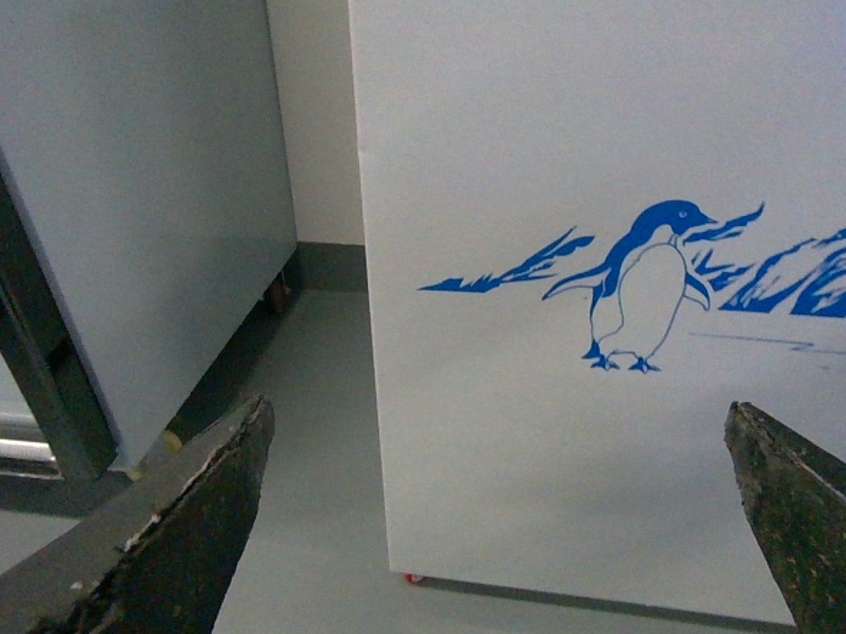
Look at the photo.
The off-center distance of the fridge at (634, 153) from the gripper centerline is 9.4 centimetres to the right.
The forward offset of the fridge at (634, 153) from the gripper's fingertips along the gripper's pointing direction is 23.1 centimetres.
